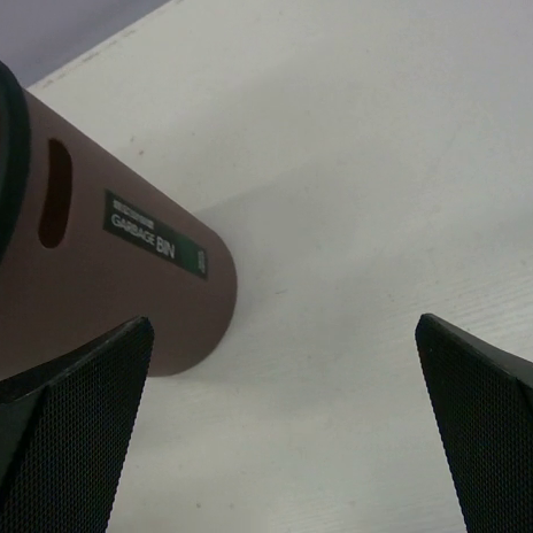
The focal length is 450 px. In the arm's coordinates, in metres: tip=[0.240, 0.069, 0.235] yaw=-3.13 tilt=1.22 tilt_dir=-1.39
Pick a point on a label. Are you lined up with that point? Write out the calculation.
Label: pixel (155, 234)
Spot straight below the gripper: (408, 370)
Offset right in the picture ≈ -0.138 m
Offset up in the picture ≈ 0.084 m
Picture right, in the arm's axes = (cos(yaw), sin(yaw)) = (cos(-3.13), sin(-3.13)) = (-1.000, -0.012)
Picture up, in the arm's axes = (-sin(yaw), cos(yaw)) = (0.012, -1.000)
Move = offset right × picture right + offset up × picture up = -0.138 × (-1.000, -0.012) + 0.084 × (0.012, -1.000) = (0.139, -0.082) m
Goal = tip + move = (0.240, 0.069) + (0.139, -0.082) = (0.379, -0.013) m
Distance to move = √(0.139² + (-0.082)²) = 0.161 m
Lined up (within 0.02 m)? 0.161 ≥ 0.02, so no
